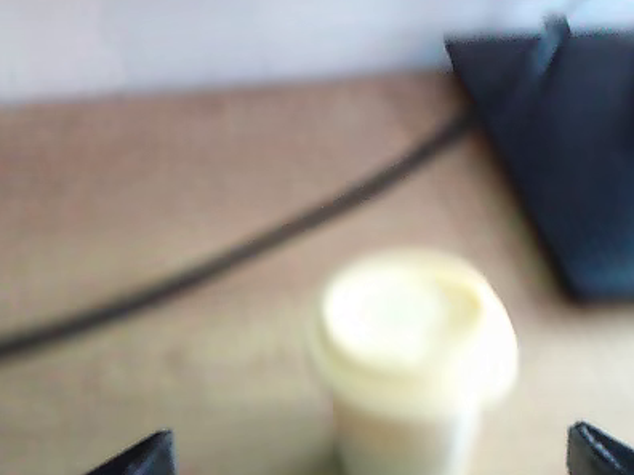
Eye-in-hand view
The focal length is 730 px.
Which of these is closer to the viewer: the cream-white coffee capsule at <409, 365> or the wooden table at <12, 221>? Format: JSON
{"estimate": "cream-white coffee capsule"}
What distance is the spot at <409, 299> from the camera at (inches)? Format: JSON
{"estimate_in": 5.1}
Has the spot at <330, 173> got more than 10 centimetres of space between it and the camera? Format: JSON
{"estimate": true}
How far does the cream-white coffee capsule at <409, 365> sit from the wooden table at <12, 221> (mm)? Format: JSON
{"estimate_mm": 164}
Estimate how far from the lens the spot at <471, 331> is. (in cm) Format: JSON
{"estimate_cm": 12.1}
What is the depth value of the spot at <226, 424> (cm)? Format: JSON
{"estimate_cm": 16.1}
